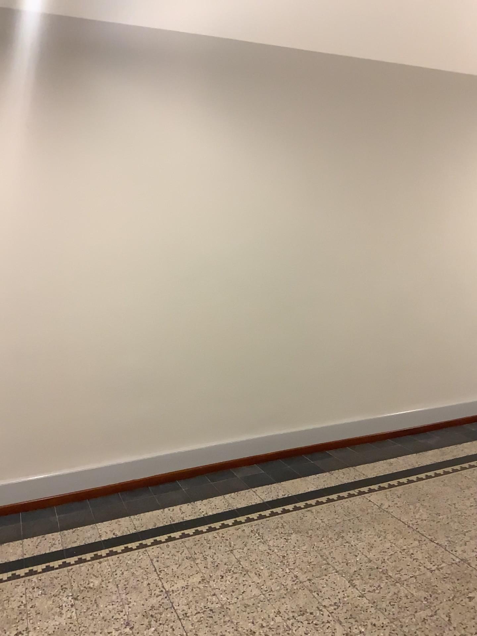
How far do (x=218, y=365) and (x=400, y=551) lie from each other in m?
1.68

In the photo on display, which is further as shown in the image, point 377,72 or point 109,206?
point 377,72

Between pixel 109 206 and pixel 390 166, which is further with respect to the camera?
pixel 390 166

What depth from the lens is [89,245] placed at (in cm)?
337

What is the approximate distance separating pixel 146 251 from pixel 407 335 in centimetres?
231

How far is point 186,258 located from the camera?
364cm

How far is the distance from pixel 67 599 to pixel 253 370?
77.1 inches

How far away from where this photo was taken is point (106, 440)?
3520 mm

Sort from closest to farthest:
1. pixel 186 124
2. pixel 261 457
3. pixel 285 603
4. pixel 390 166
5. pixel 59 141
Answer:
pixel 285 603, pixel 59 141, pixel 186 124, pixel 261 457, pixel 390 166

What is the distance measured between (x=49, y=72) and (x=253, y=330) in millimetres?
2131

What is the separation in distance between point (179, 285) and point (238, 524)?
5.16 feet

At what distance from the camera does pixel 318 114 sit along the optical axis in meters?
3.94

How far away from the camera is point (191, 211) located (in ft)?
11.9

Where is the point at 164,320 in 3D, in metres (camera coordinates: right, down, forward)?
(-0.50, 0.06, 3.61)

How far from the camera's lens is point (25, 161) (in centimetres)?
316

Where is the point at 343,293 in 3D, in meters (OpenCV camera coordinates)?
(0.83, -0.14, 4.16)

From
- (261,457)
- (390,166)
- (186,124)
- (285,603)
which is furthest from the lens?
(390,166)

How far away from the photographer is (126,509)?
323 centimetres

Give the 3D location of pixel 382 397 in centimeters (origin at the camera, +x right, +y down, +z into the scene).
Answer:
(120, 72, 439)

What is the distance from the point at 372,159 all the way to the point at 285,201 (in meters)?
0.85

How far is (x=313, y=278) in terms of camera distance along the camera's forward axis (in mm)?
4043

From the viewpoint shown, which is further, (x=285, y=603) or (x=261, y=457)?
(x=261, y=457)

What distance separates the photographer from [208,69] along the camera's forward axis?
11.8ft
